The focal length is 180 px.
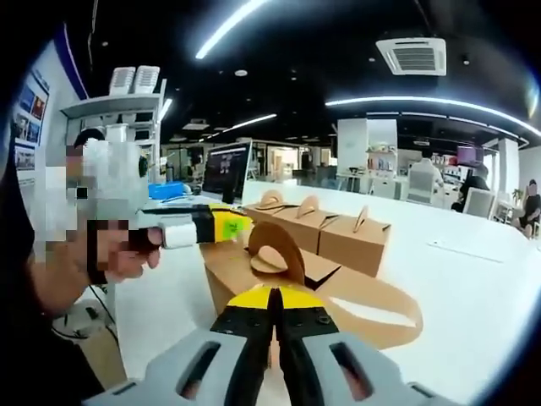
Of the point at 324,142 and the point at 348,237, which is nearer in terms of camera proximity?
the point at 348,237

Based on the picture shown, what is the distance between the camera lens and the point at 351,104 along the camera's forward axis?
12.083 feet

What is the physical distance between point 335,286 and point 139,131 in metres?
3.960

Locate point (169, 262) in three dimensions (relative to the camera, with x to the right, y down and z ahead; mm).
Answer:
(-204, 113, 289)

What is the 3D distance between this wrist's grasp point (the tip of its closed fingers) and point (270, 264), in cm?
2.4

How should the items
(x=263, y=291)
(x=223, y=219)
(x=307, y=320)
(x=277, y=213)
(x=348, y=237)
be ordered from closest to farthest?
(x=307, y=320) → (x=263, y=291) → (x=223, y=219) → (x=348, y=237) → (x=277, y=213)

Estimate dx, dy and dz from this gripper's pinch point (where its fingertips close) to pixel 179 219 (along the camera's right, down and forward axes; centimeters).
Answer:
(-9.7, -4.2, 1.7)

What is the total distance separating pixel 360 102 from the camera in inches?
137.91

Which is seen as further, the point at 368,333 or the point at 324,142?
the point at 324,142

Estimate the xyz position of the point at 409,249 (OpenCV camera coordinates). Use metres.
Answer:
(0.313, 0.106, 0.316)

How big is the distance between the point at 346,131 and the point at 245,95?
2.983 m

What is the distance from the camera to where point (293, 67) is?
7.778ft

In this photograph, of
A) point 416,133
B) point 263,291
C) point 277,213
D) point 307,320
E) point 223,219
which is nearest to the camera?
point 307,320

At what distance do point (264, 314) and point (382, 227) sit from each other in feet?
0.747

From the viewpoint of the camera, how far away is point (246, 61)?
2.202 m

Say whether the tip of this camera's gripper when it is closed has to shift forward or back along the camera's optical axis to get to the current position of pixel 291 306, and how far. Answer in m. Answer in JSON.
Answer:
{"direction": "back", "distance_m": 0.043}

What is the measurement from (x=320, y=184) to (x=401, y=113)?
314.7 cm

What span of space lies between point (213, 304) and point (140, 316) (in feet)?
0.355

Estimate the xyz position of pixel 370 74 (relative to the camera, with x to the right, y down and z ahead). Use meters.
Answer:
(1.641, -2.211, 2.108)

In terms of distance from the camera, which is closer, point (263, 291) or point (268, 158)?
point (263, 291)

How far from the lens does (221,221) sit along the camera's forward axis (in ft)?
0.542

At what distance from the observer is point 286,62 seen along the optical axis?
2220 millimetres

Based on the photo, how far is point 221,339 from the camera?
0.054 m

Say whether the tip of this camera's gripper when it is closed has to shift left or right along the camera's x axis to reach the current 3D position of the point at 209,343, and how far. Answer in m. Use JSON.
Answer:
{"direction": "left", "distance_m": 0.037}

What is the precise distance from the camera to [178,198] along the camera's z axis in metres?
0.842

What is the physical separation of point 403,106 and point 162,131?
696.1cm

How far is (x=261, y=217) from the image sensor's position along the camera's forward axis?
343 millimetres
